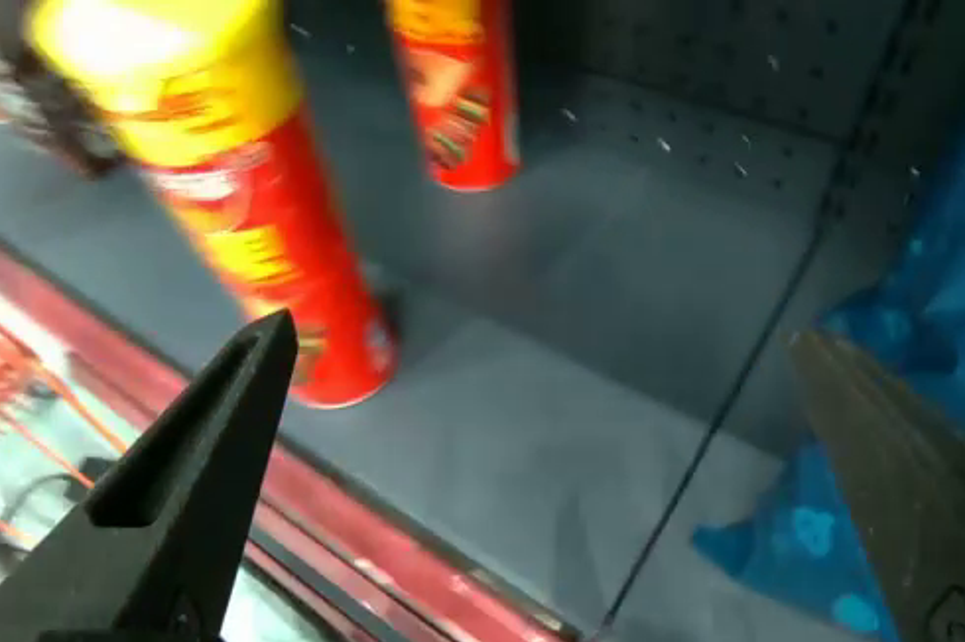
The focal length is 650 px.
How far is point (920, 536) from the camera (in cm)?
8.4
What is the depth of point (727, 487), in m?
0.31
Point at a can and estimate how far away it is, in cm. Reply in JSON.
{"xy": [453, 32], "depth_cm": 35.6}
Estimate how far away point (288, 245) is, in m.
0.26
